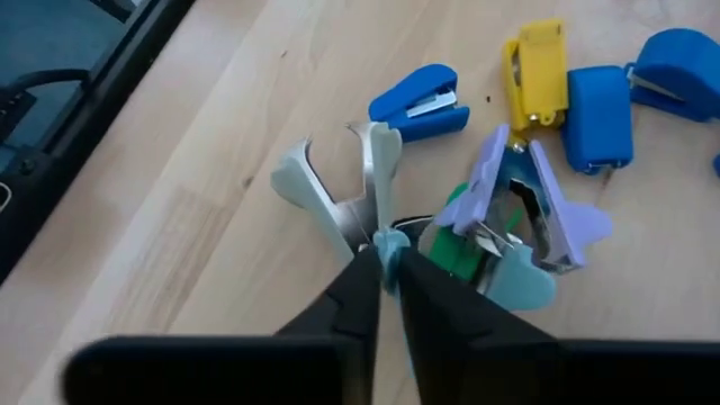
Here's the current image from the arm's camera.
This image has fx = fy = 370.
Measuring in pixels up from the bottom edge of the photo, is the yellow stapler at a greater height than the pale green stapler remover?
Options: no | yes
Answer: yes
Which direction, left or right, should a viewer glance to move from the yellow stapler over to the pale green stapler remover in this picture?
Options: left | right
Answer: left
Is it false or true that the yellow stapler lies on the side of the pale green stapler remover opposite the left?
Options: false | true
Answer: true
